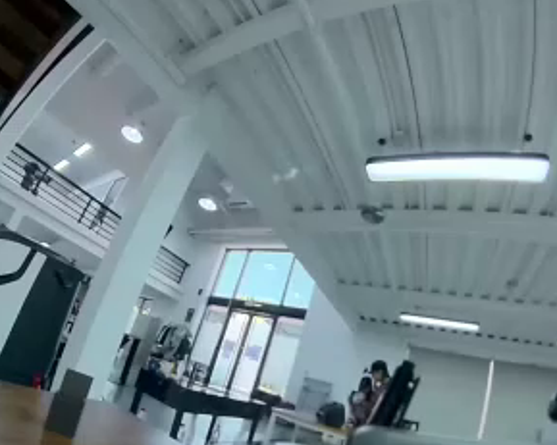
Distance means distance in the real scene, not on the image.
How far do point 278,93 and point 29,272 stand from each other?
195.8 centimetres

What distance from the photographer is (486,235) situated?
235.2cm

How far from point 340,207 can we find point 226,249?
5383 millimetres

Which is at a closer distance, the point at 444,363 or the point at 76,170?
the point at 444,363

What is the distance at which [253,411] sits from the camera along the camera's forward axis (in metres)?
1.91

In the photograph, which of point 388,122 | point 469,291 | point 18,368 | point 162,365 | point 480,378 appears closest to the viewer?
point 18,368

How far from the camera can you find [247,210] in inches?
288.77

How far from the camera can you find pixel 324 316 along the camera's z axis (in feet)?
19.66

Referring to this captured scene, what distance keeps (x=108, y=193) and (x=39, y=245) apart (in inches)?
247.82

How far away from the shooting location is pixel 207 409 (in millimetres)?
1497

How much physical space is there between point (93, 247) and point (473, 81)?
668.2 cm

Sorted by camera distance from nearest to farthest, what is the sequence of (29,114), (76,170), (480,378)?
(29,114) < (480,378) < (76,170)

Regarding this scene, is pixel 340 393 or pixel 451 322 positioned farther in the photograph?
pixel 340 393

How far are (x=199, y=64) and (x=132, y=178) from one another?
5699 millimetres

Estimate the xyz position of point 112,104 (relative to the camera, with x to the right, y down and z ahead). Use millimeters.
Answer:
(-3265, -2558, 5465)

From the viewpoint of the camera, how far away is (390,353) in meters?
5.12

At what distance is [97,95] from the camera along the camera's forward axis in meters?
5.25

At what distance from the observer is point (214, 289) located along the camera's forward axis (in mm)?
7305

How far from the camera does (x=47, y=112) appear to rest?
18.060ft

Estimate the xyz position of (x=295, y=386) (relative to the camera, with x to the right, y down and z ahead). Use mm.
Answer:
(420, 3314, 5322)

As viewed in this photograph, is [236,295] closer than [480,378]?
No

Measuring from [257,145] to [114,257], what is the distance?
1.54 meters

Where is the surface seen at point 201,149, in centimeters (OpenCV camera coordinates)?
(-52.0, -52.0, 201.2)
